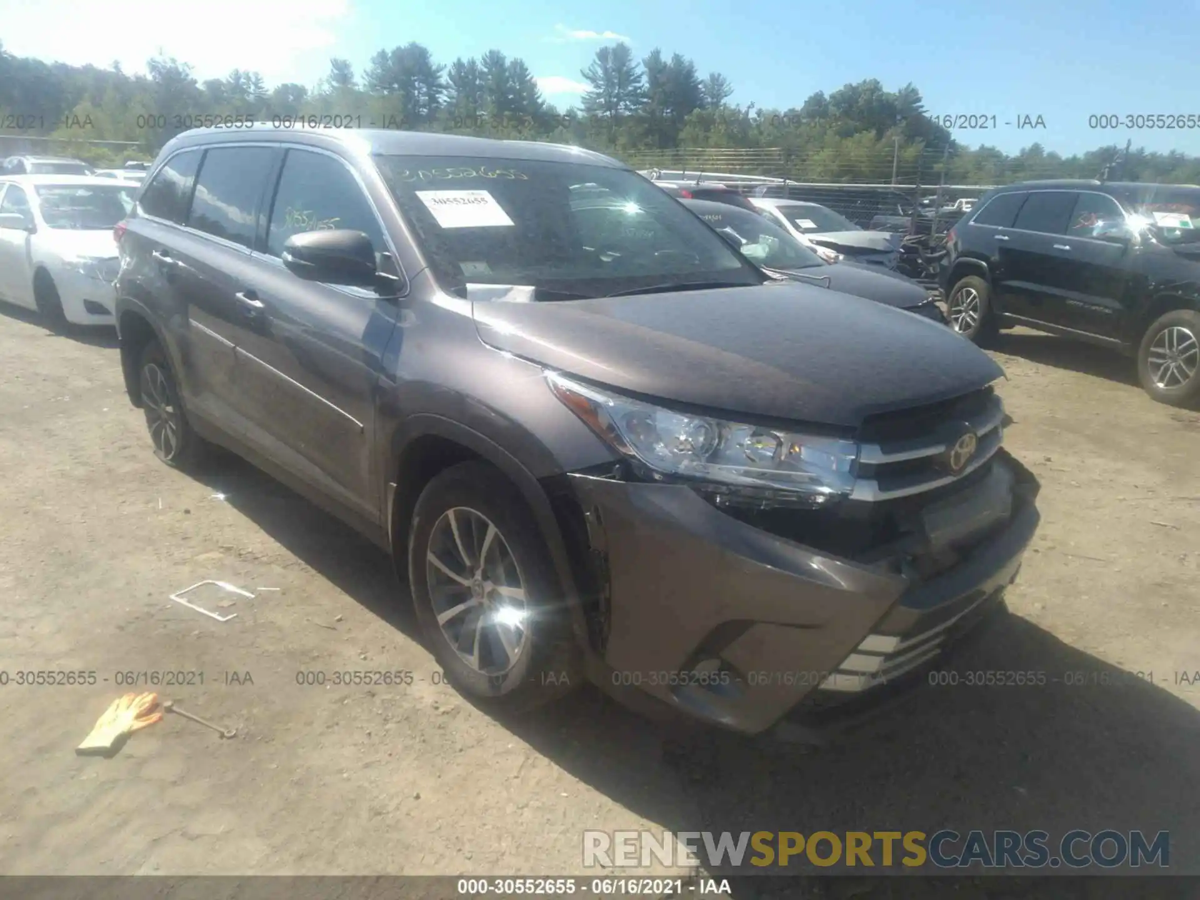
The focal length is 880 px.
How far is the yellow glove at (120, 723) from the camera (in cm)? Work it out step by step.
Edges: (77, 754), (157, 694)
Physical size ≈ 33.5 cm
Apparent size = √((157 - 77)² + (754 - 694)²) = 100 px
Distance from the camera = focal length × physical size / apparent size = 880 × 33.5 / 100 = 294.8 cm
